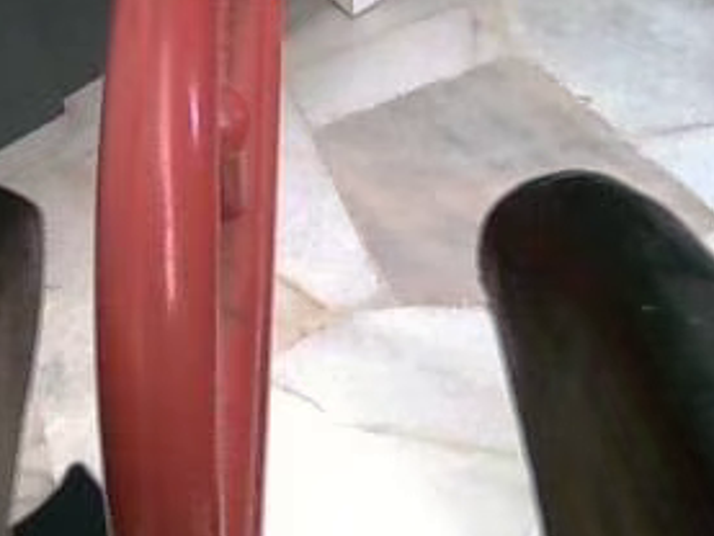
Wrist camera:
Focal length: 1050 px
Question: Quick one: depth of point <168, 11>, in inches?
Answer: approximately 3.3 inches

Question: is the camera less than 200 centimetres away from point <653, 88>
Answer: yes

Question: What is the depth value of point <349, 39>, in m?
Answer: approximately 1.050 metres

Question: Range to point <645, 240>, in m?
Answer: approximately 0.088 metres

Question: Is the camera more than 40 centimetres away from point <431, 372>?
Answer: yes

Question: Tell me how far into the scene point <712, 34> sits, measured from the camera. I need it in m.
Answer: approximately 1.054 metres

